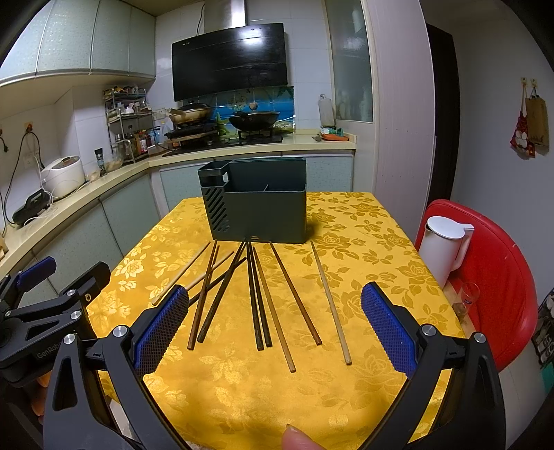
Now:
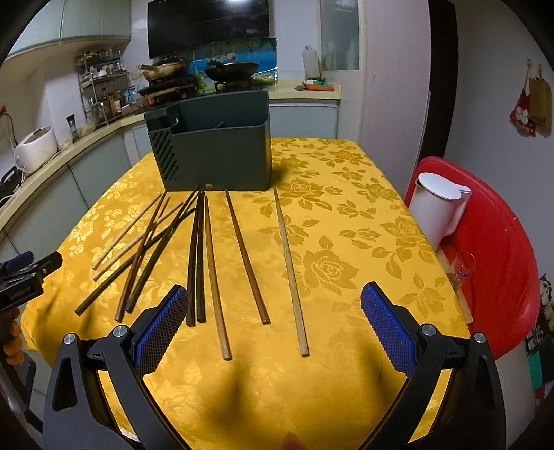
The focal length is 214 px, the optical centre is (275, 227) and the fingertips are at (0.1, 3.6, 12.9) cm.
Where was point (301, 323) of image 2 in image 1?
[344, 342]
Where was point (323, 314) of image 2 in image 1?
[358, 336]
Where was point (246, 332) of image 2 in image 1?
[304, 352]
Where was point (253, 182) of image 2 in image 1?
[292, 236]
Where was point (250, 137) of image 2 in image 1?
[293, 200]
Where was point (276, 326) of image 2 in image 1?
[326, 346]
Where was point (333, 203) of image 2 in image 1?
[359, 253]
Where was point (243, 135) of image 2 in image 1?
[288, 198]
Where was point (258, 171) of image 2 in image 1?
[298, 227]
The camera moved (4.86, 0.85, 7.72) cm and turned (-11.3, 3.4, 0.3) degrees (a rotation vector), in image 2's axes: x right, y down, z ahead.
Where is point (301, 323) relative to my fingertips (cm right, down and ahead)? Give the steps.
Same point in image 1: (344, 342)
Lens distortion: too large to triangulate
Estimated depth ≈ 18.0 cm
Right of the camera ≈ 2.4 cm
Down from the camera ≈ 8.8 cm
Offset = (right, down, depth) - fingertips = (2.4, 8.8, 18.0) - (0.1, 3.6, 12.9) = (2.3, 5.2, 5.1) cm
Between the fingers? no
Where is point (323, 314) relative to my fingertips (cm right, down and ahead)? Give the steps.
Same point in image 1: (358, 336)
Lens distortion: too large to triangulate
Estimated depth ≈ 18.7 cm
Right of the camera ≈ 4.6 cm
Down from the camera ≈ 8.3 cm
Offset = (right, down, depth) - fingertips = (4.6, 8.3, 18.7) - (0.1, 3.6, 12.9) = (4.5, 4.7, 5.8) cm
Between the fingers? no
